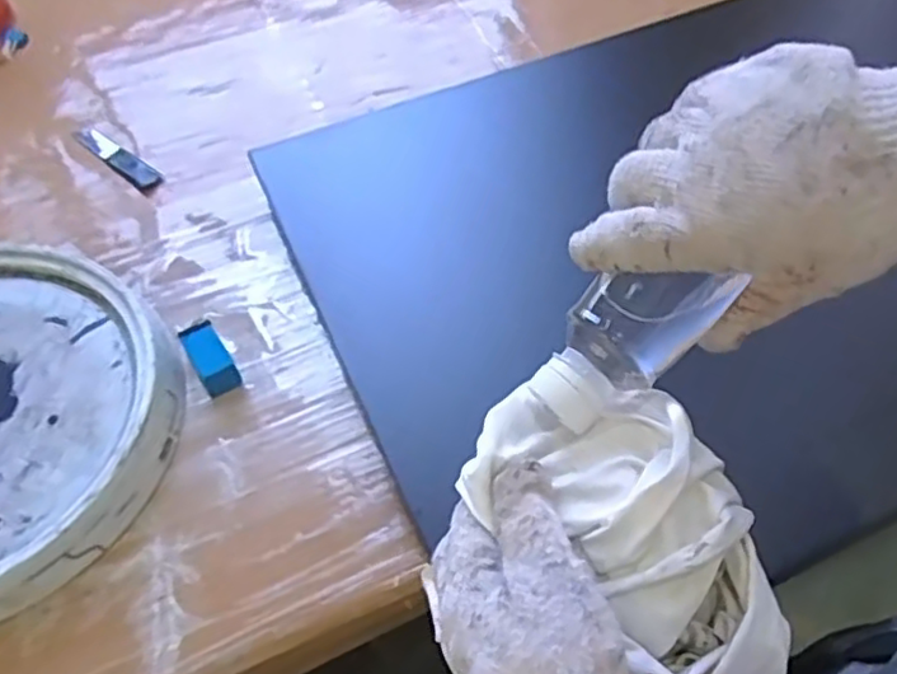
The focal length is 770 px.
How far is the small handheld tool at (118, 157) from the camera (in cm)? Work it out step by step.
Edges: (81, 129), (157, 188)
True size parallel to the image plane ≈ 8.5 cm
Size in the image = √((157 − 81)² + (188 − 129)²) = 96 px
Distance from the camera = focal length × true size / size in the image = 770 × 8.5 / 96 = 68.2 cm
